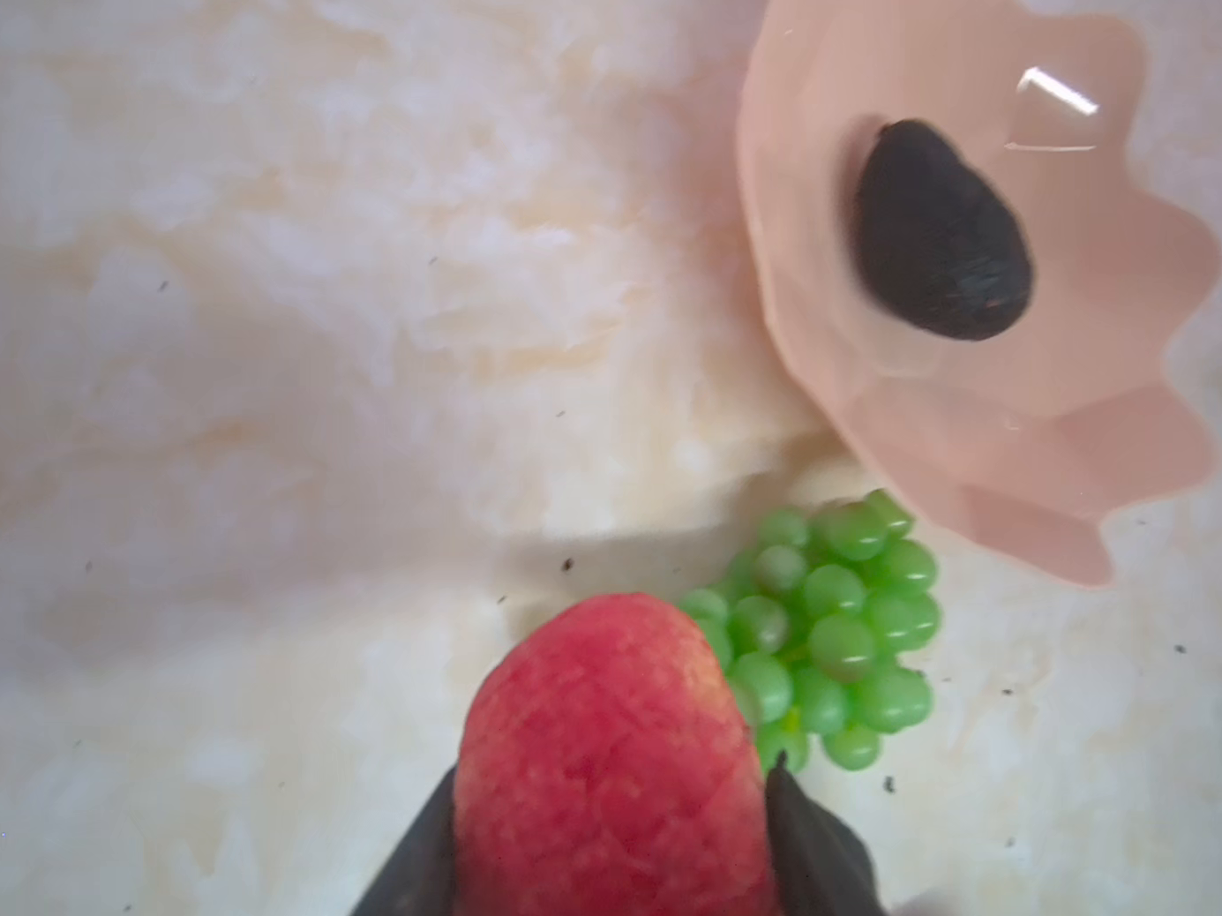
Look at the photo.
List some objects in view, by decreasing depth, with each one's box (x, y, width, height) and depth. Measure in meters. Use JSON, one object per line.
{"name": "dark green avocado", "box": [853, 120, 179, 221], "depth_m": 0.230}
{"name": "green grape bunch", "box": [678, 490, 263, 281], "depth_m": 0.188}

